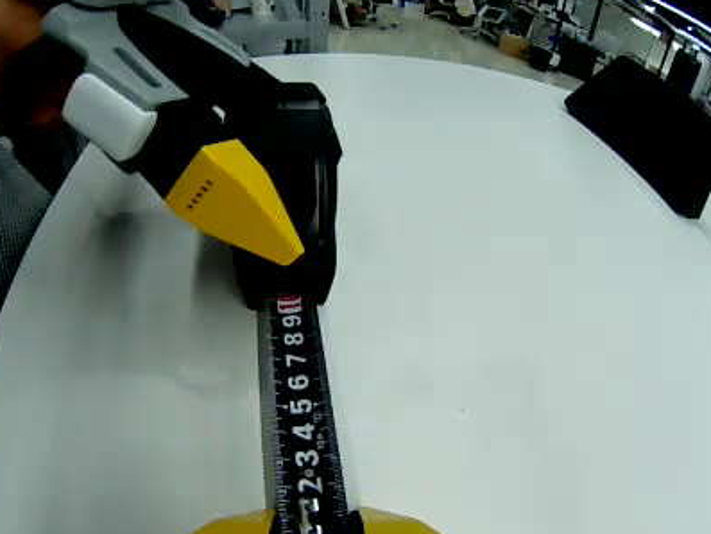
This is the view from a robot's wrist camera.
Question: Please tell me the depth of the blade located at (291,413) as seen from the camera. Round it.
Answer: I'd say 12 cm.

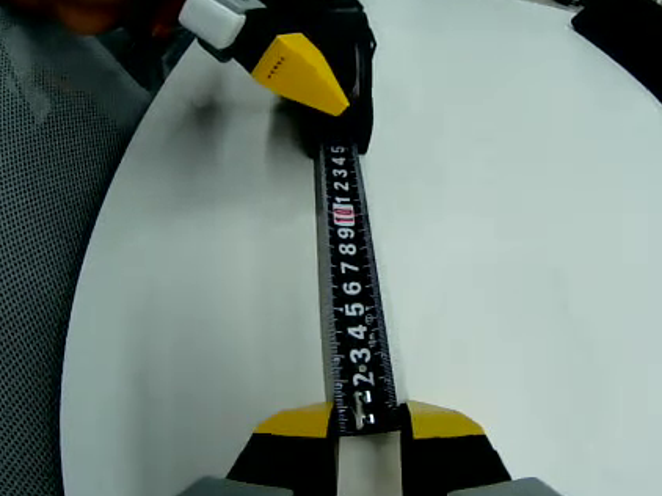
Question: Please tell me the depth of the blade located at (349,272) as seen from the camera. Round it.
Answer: I'd say 14 cm.

